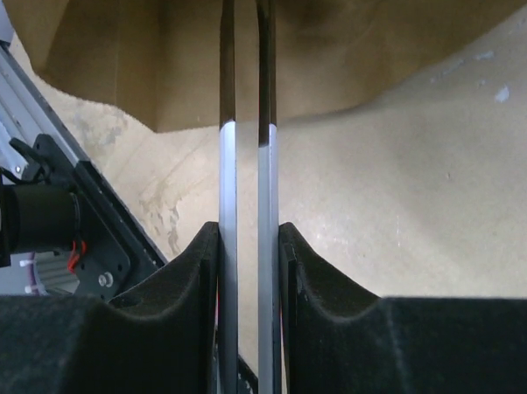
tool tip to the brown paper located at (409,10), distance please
Estimated at 15.1 cm.

